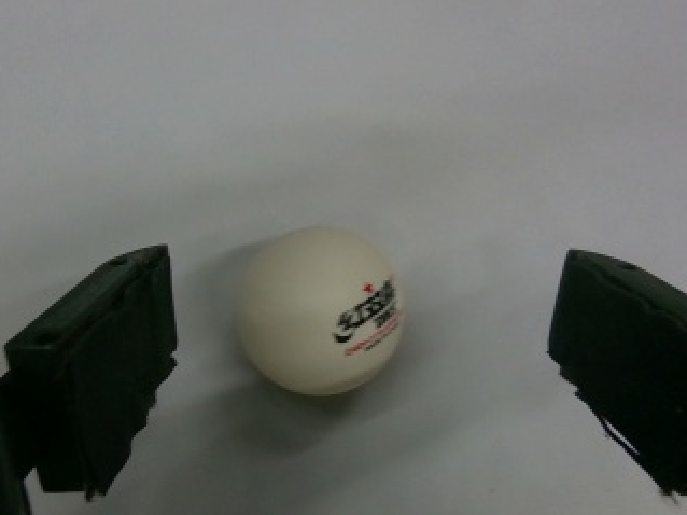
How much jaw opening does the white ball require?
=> 4 cm
